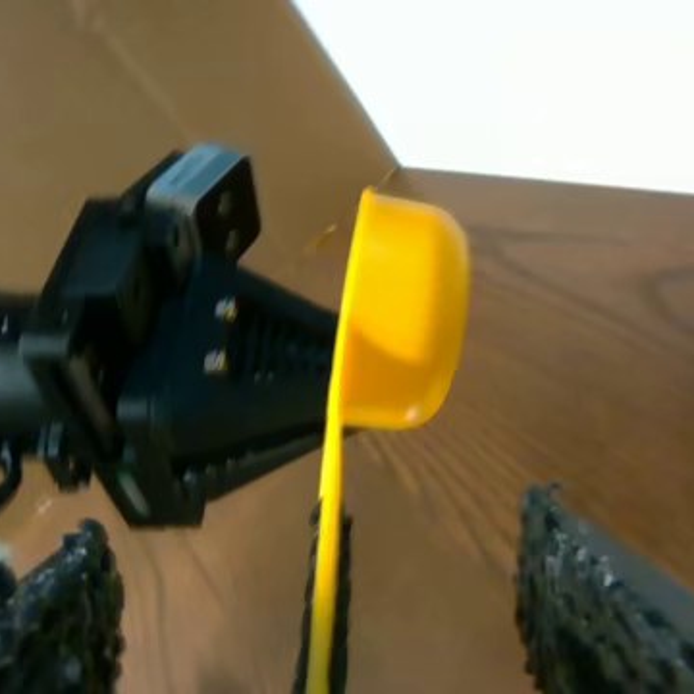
Estimate how much forward motion is left before the fingertips come level with the yellow scoop at pixel column 409, row 276.
A. 32.6 cm
B. 18.9 cm
C. 6.4 cm
D. 11.0 cm
Answer:
C.
Lateral offset direction of the yellow scoop at pixel column 409, row 276 relative to the TCP: left or right?
A. right
B. left
Answer:
A.
